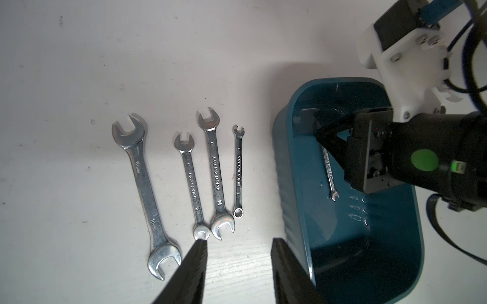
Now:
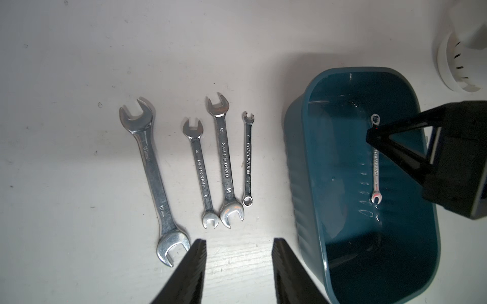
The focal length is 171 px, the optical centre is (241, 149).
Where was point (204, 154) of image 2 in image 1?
[195, 168]
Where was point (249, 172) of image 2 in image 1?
[239, 184]
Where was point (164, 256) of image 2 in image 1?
[156, 269]
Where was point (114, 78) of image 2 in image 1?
[107, 96]
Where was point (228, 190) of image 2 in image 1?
[219, 202]
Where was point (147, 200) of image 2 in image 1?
[138, 214]
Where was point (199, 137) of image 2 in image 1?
[190, 151]
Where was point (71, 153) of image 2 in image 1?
[64, 169]
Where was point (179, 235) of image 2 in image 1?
[171, 248]
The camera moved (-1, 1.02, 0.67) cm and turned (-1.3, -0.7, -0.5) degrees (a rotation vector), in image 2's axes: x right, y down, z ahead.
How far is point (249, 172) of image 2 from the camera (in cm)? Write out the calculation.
Same point in image 1: (239, 184)
Lens distortion: small
Corrected for the turn = (239, 184) rotated by (1.3, 0.7, 0.5) degrees = (241, 180)
Disparity in x = 241 - 249 = -8 px, too small to triangulate
Estimated depth ≈ 21.8 cm
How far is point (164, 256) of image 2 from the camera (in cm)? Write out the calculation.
Same point in image 1: (156, 269)
Lens distortion: small, but non-square pixels can throw off triangulation
Estimated depth ≈ 18.7 cm
